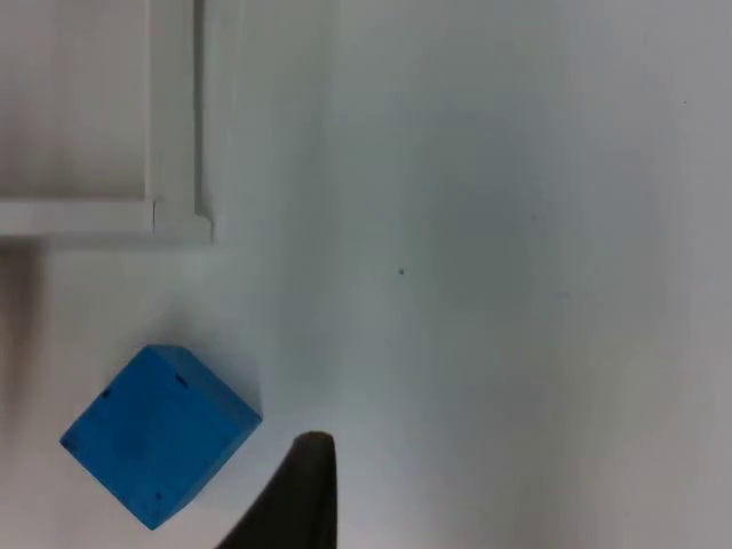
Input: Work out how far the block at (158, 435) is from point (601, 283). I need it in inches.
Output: About 7.7 in, straight-line.
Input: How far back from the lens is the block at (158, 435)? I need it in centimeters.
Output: About 26.3 cm.
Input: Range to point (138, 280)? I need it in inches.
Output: Looks like 12.5 in.
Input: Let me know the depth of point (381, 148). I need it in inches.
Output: I'd estimate 12.6 in.
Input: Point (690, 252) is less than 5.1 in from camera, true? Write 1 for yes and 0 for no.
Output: 0
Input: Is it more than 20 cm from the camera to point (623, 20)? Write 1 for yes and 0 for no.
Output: 1
